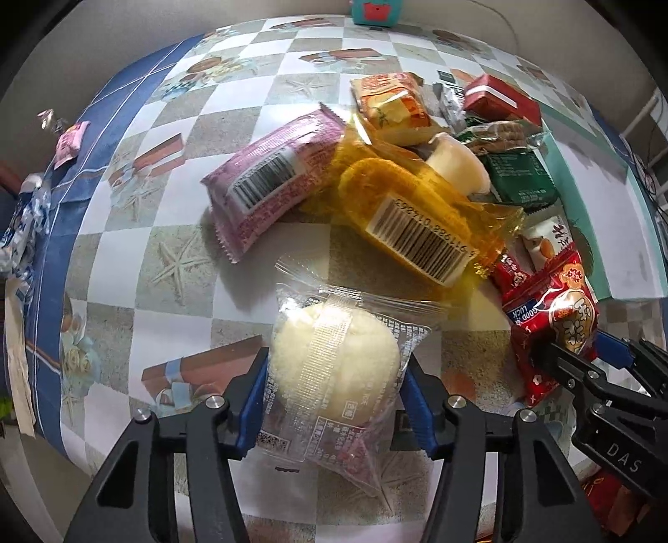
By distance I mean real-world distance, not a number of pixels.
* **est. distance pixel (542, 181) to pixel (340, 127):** 156 mm
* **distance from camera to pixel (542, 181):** 135 mm
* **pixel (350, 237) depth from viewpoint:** 149 mm
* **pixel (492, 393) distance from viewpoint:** 126 mm
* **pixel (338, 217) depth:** 152 mm
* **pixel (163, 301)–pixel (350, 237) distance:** 126 mm
